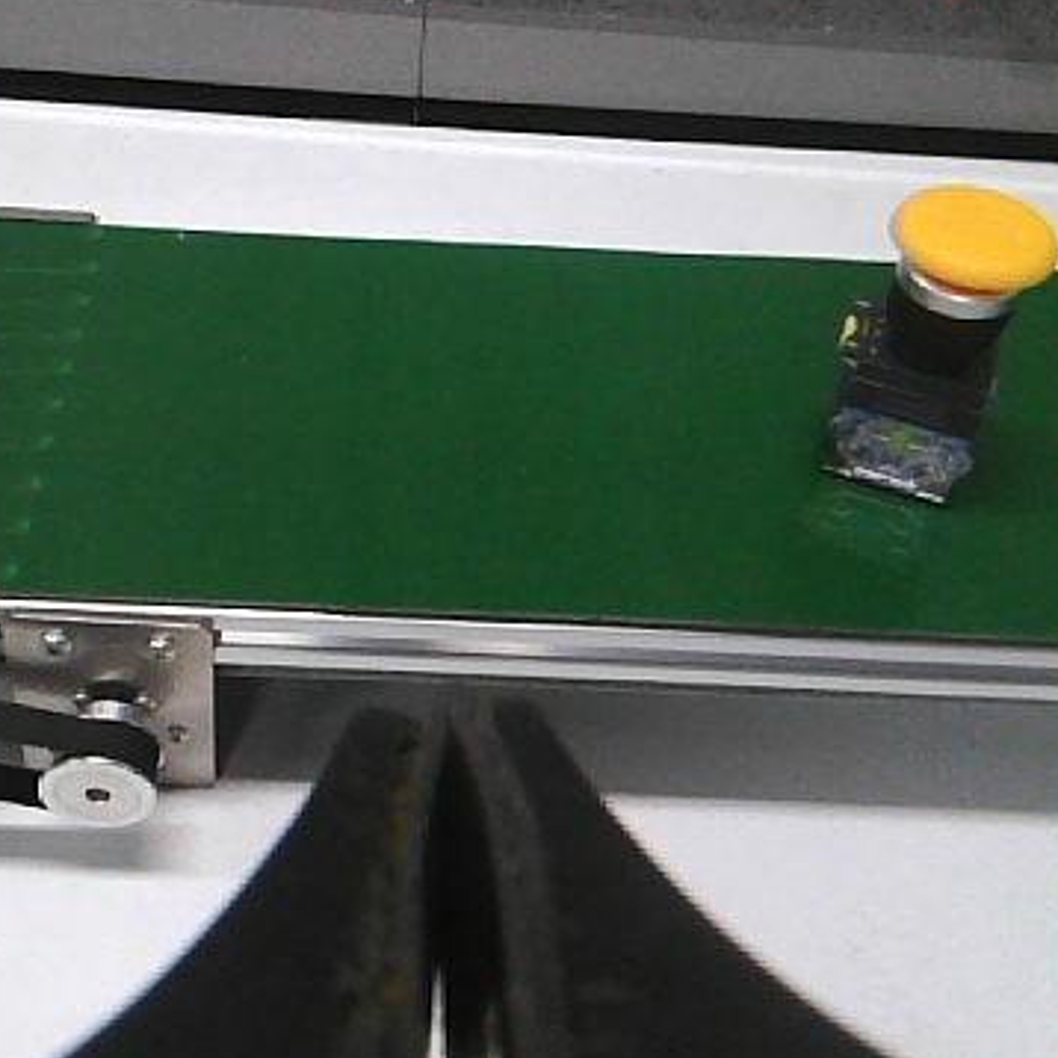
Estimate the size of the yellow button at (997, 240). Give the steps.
Physical size ≈ 3.7 cm
Opposite edges: (896, 240), (1056, 240)
Size in the image = 1056 - 896 = 160 px
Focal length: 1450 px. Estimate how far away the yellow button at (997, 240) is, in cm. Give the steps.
Depth = focal length × physical size / size in the image = 1450 × 3.7 / 160 = 33.5 cm
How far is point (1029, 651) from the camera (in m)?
0.35
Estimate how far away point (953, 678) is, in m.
0.35
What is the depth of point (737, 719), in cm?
41.3
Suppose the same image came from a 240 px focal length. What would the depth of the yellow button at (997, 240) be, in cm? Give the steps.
Depth = focal length × physical size / size in the image = 240 × 3.7 / 160 = 5.5 cm
